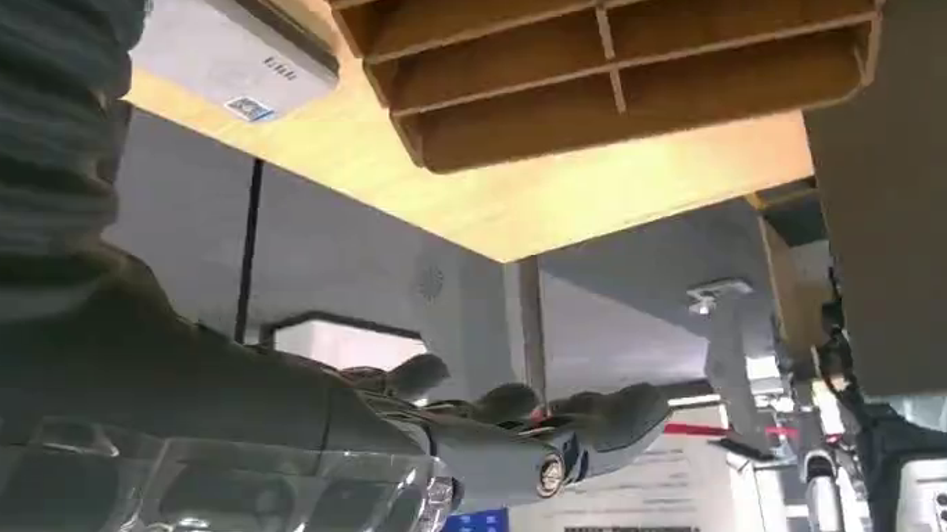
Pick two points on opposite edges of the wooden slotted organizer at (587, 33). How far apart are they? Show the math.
True size ~ 21.2 cm
Edge pixels: (351, 47), (876, 47)
Apparent size = 876 - 351 = 525 px
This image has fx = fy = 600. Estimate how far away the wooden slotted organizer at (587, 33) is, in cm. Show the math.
Distance from the camera = focal length * true size / apparent size = 600 * 21.2 / 525 = 24.2 cm
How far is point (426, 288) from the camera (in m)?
1.626
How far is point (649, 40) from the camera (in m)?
0.249
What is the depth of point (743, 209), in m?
2.583
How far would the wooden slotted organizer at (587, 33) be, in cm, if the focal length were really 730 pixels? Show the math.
Distance from the camera = focal length * true size / apparent size = 730 * 21.2 / 525 = 29.5 cm
